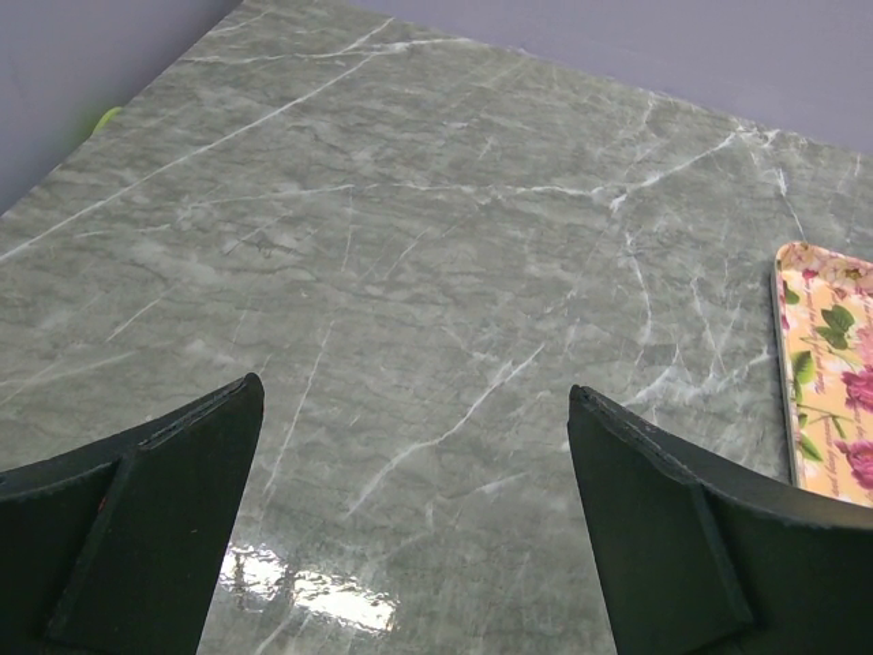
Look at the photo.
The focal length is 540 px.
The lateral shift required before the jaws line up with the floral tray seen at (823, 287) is 246 millimetres right.
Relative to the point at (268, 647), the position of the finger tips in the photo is higher.
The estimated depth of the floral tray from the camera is 329 millimetres.
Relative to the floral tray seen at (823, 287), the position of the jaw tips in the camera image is lower.
